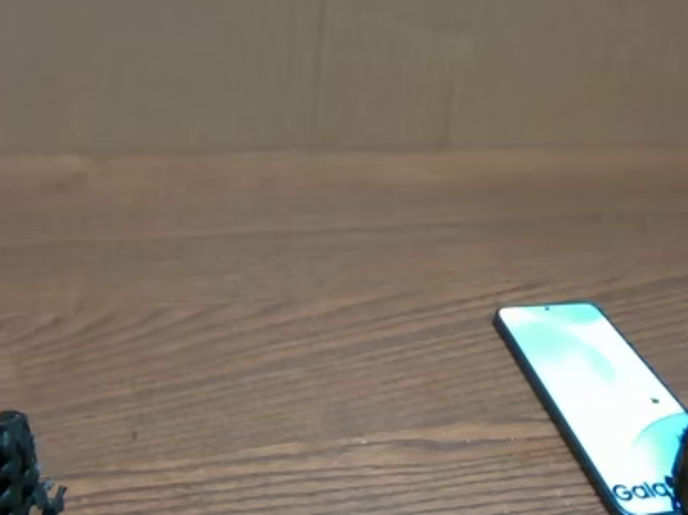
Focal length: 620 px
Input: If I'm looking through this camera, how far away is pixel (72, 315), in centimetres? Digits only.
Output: 37.7
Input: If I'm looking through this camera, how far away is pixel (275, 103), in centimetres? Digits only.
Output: 60.0
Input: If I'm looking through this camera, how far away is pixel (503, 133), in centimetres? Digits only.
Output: 67.9
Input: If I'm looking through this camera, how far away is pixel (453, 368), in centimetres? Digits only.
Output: 36.8
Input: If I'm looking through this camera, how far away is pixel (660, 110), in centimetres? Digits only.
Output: 71.4
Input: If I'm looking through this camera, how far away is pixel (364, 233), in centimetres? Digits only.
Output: 49.6
